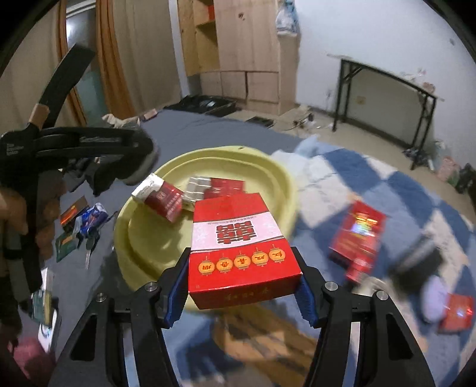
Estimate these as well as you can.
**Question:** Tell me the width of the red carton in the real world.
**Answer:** about 5.7 centimeters

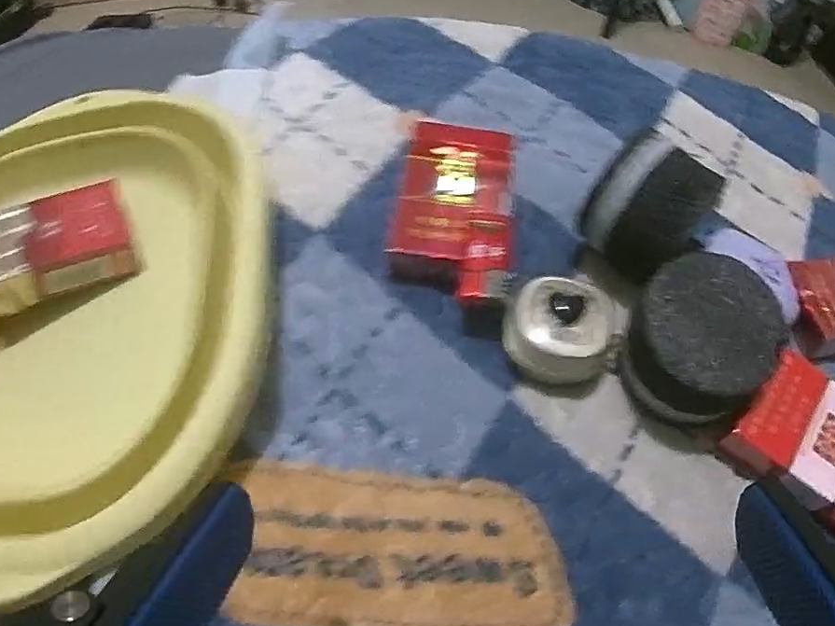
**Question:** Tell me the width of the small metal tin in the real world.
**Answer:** about 5.1 centimeters

